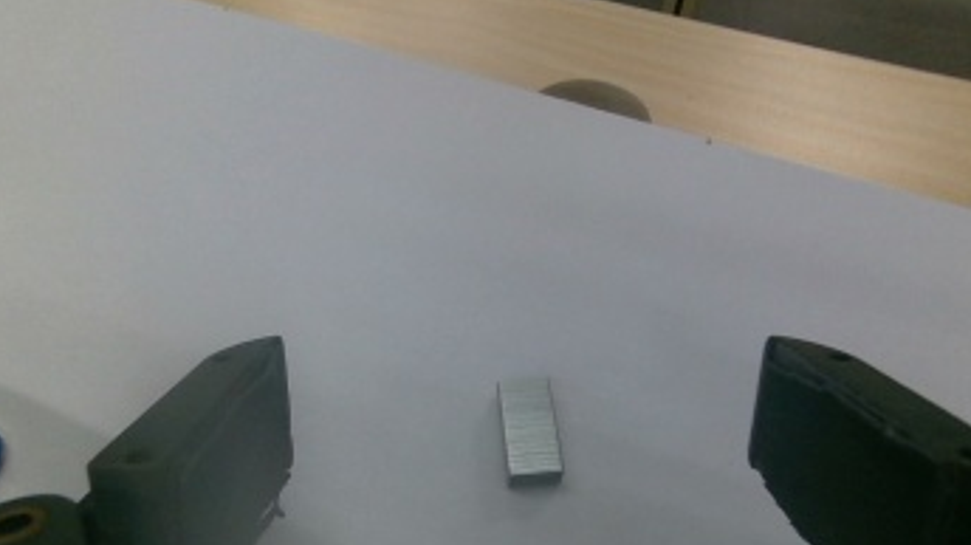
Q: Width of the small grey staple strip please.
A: 1.1 centimetres
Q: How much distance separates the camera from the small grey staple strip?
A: 14.9 centimetres
